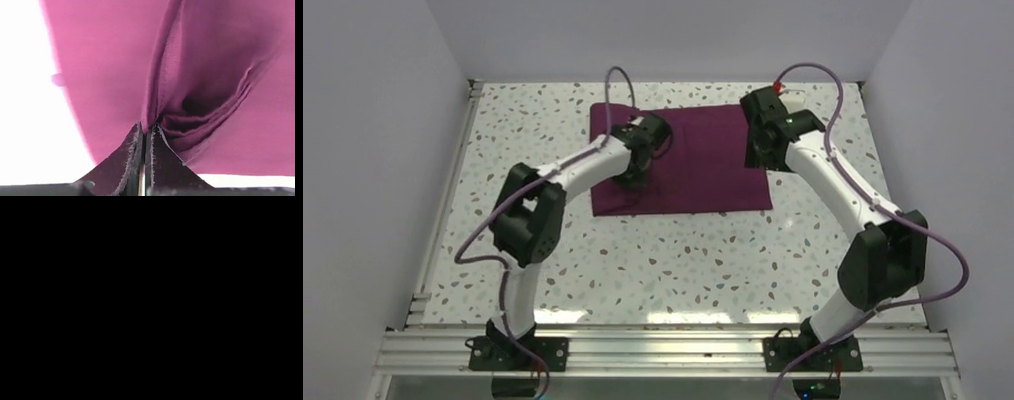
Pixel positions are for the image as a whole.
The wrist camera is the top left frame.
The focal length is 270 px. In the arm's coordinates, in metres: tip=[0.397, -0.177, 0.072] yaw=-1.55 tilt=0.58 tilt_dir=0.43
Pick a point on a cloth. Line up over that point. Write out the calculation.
Cloth: pixel (166, 121)
Spot straight below the gripper: (157, 111)
Error right in the picture ≈ 0.006 m
Error up in the picture ≈ -0.005 m
Picture right, in the arm's axes = (cos(yaw), sin(yaw)) = (cos(-1.55), sin(-1.55)) = (0.021, -1.000)
Picture up, in the arm's axes = (-sin(yaw), cos(yaw)) = (1.000, 0.021)
Move = error right · picture right + error up · picture up = 0.006 · (0.021, -1.000) + (-0.005) · (1.000, 0.021) = (-0.005, -0.006) m
Target = tip + move = (0.397, -0.177) + (-0.005, -0.006) = (0.392, -0.183) m
Length of the move = √((-0.005)² + (-0.006)²) = 0.008 m
Lined up to begin with (within 0.02 m)? 0.008 < 0.02, so yes
